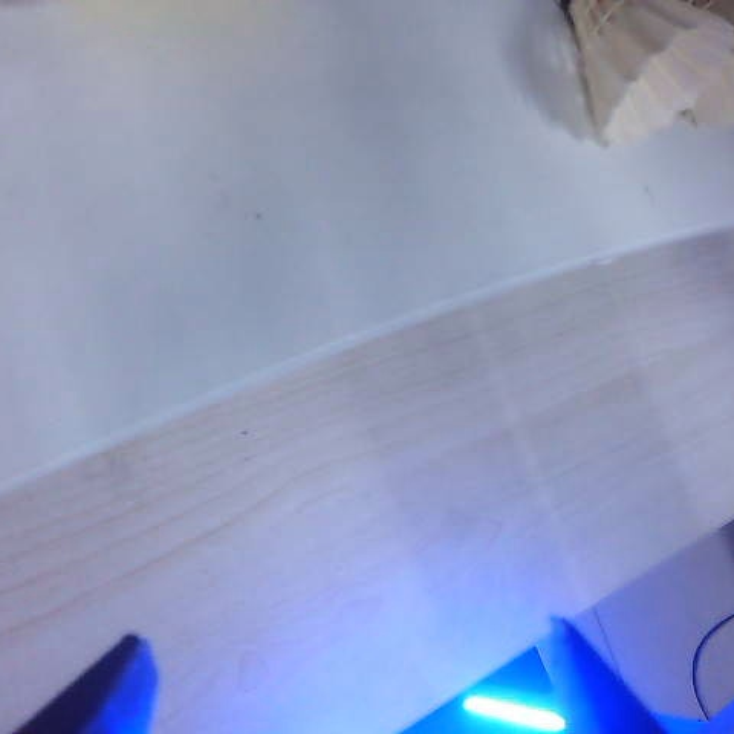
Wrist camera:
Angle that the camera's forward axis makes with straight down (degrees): 23
